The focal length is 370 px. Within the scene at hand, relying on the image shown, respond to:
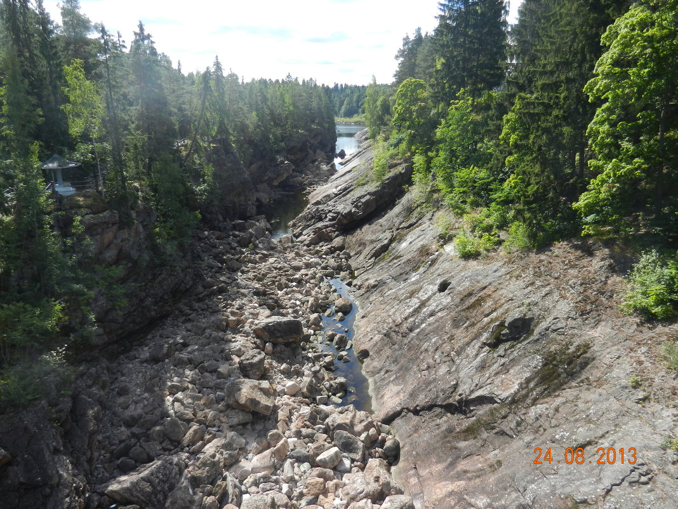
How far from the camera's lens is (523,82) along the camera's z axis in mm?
21984

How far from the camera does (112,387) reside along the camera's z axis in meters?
17.8

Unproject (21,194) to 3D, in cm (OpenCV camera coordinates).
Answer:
(-1417, -267, 1642)

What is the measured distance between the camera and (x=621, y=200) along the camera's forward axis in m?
13.6

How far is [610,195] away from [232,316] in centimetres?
2076

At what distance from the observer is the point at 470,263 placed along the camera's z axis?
1983cm

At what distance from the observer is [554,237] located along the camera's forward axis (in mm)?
16531

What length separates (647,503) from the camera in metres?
8.02

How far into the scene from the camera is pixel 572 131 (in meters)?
16.8

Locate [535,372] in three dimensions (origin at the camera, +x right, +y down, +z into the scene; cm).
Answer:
(680, 409, 1272)

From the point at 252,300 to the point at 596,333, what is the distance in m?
20.9

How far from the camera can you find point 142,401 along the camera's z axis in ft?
55.5

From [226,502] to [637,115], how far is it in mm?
19682

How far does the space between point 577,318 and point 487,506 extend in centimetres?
679

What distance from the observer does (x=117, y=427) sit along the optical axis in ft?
50.3

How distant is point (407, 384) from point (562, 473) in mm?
7845

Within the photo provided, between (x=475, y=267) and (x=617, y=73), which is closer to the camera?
(x=617, y=73)

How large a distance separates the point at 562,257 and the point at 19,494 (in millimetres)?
20600

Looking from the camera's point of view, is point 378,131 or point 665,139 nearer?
point 665,139

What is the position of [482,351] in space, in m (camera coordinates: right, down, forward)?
(5.91, 3.99, 15.09)

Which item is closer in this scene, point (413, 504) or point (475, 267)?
point (413, 504)

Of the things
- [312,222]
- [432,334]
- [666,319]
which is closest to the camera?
[666,319]

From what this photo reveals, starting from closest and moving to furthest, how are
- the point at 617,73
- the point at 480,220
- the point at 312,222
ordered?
1. the point at 617,73
2. the point at 480,220
3. the point at 312,222
